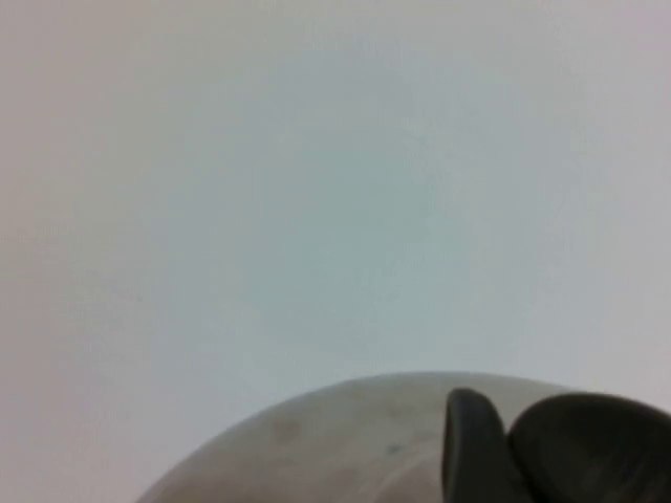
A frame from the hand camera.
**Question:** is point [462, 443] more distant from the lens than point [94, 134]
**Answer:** No

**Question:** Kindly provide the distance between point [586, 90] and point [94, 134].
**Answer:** 0.23 m

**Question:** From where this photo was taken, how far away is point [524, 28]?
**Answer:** 0.29 m

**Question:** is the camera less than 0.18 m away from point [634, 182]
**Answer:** No

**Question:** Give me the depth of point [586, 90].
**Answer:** 0.29 m

